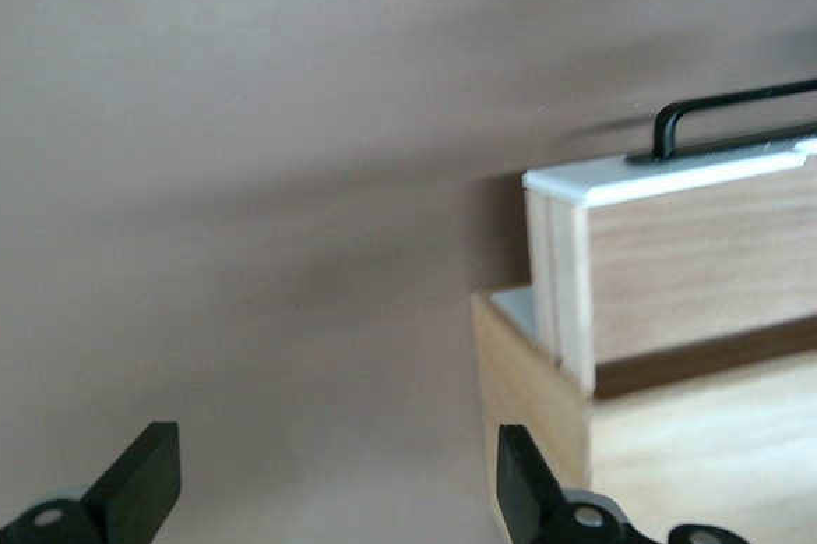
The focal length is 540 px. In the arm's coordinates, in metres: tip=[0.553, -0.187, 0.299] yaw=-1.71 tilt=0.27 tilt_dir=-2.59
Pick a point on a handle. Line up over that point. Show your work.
Handle: pixel (669, 115)
Spot straight below the gripper: (297, 202)
Error right in the image ≈ 0.245 m
Error up in the image ≈ 0.074 m
Image right, in the arm's axes = (cos(yaw), sin(yaw)) = (cos(-1.71), sin(-1.71)) = (-0.139, -0.990)
Image up, in the arm's axes = (-sin(yaw), cos(yaw)) = (0.990, -0.139)
Move = error right * image right + error up * image up = 0.245 * (-0.139, -0.990) + 0.074 * (0.990, -0.139) = (0.039, -0.253) m
Goal = tip + move = (0.553, -0.187) + (0.039, -0.253) = (0.592, -0.440) m
Length of the move = sqrt(0.039^2 + (-0.253)^2) = 0.256 m
Lined up already (within 0.02 m)? 0.256 >= 0.02, so no
